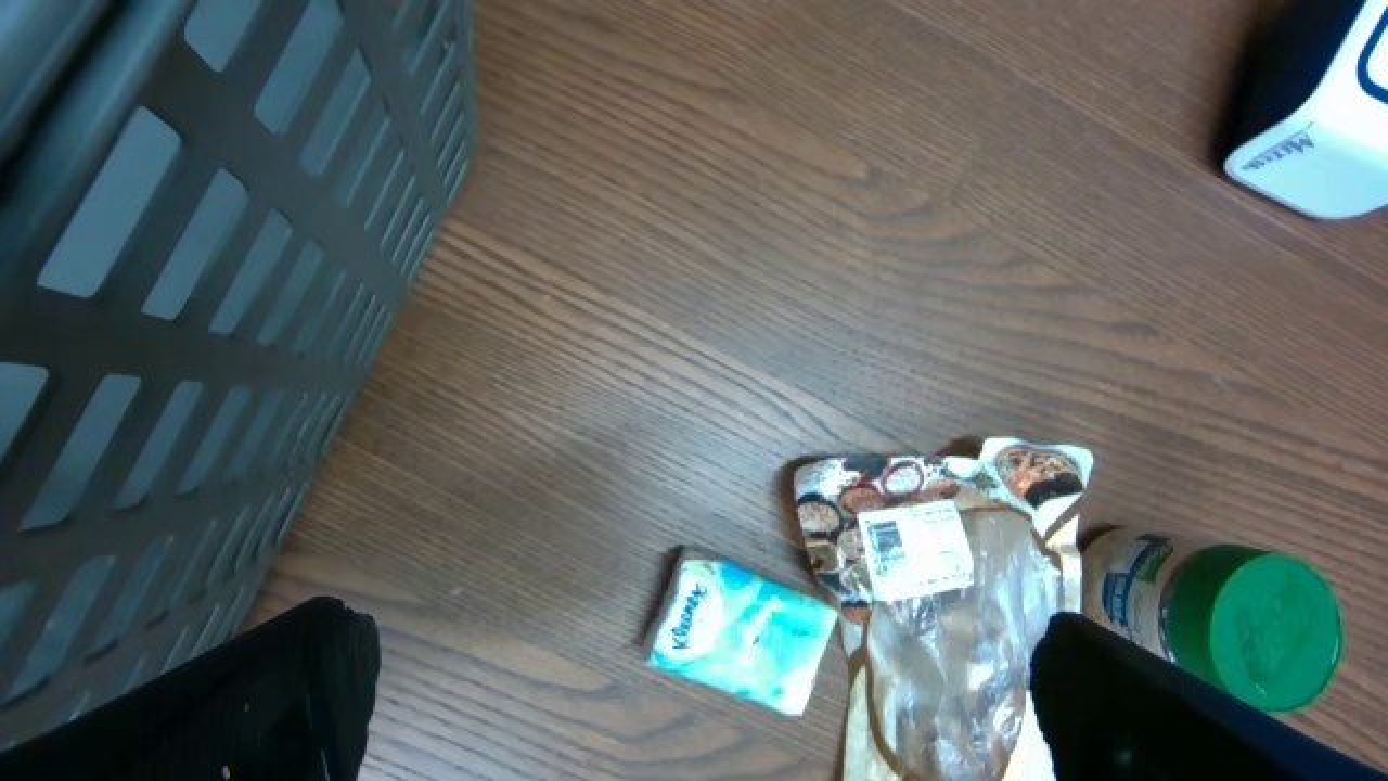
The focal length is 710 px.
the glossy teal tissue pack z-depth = 0.31 meters
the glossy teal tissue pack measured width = 0.05 meters
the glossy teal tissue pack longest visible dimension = 0.07 meters
